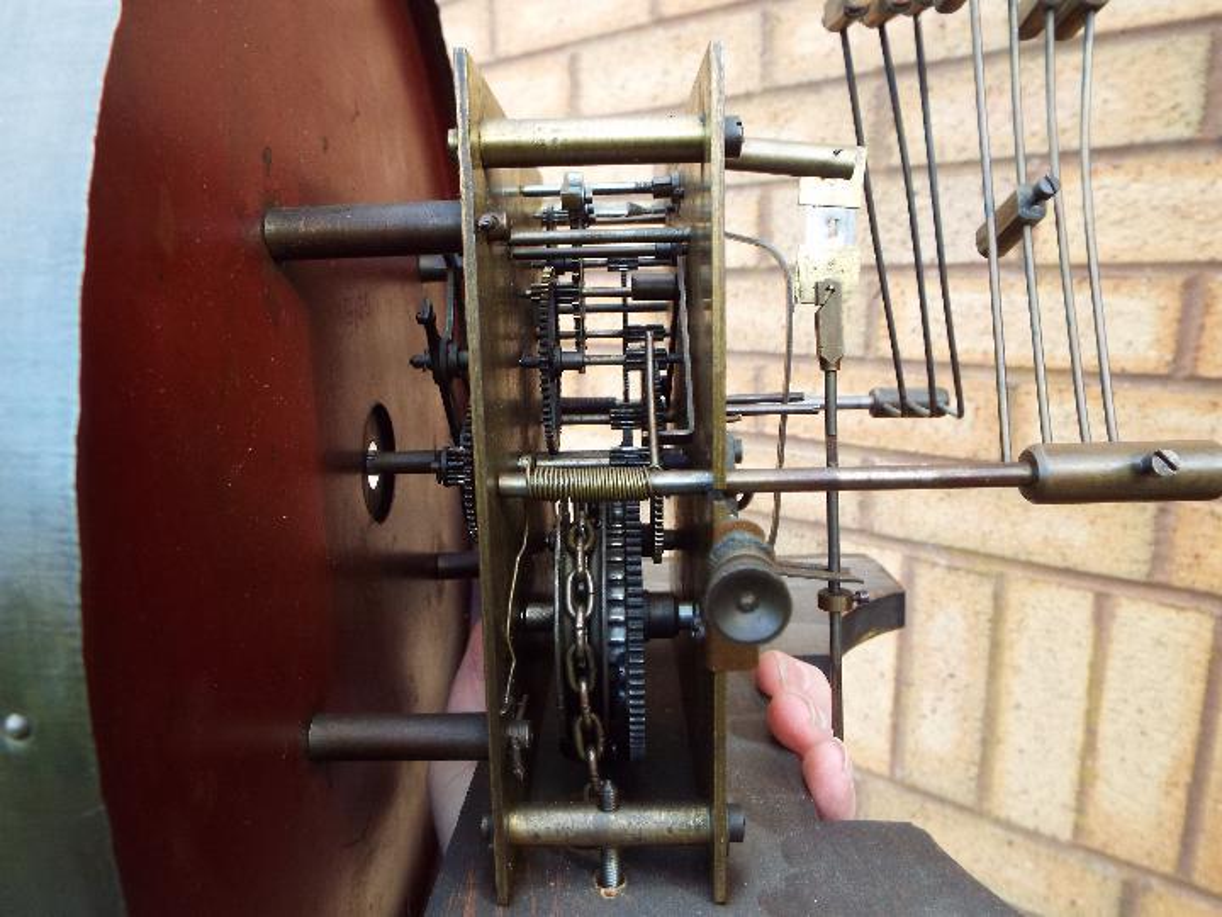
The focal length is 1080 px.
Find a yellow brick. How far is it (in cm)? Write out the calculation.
Location: (1122, 101)
Endpoints: (874, 135), (1204, 80)
Size in pixels = √((1204 - 874)² + (135 - 80)²) = 335 px
True size ≈ 21.5 cm
Distance = focal length · true size / size in pixels = 1080 · 21.5 / 335 = 69.3 cm
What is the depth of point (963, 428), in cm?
79.7
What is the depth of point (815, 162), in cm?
40.3
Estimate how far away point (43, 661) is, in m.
0.286
